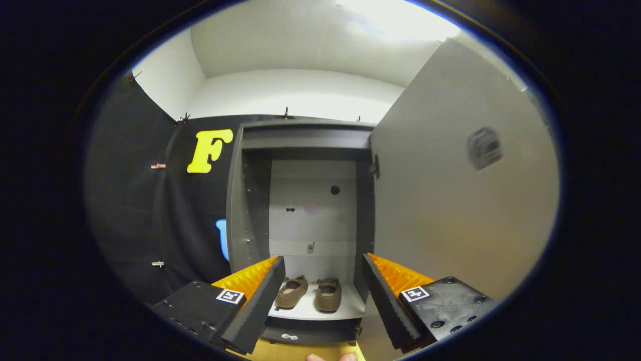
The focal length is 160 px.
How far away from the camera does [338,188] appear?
61.8 cm

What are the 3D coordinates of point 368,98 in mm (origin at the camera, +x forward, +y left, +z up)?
(1043, -329, 773)

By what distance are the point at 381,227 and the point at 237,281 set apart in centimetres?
31.4

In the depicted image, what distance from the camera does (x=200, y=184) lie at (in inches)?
27.12

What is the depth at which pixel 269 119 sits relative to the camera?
2.728 feet

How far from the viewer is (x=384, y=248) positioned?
311 millimetres

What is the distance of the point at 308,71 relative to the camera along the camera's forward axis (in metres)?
1.019

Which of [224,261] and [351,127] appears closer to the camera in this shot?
[351,127]

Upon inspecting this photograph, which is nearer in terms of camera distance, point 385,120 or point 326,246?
point 385,120

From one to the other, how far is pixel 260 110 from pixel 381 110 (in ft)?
2.793

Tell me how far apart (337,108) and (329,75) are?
45.3 centimetres

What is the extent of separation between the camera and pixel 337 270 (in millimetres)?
576

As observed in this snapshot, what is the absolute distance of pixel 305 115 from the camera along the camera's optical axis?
3.001 ft

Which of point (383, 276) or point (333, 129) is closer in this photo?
point (383, 276)

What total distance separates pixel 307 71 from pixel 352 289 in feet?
5.314

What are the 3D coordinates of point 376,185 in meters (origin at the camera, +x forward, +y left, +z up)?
(0.378, -0.124, 0.005)

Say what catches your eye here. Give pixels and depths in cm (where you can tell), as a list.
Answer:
- dark grey shoe cabinet (250,201): 45.3 cm
- wooden floor strip (300,351)
- pale bottom shelf (350,306): 37.7 cm

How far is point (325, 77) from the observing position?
102.7 centimetres
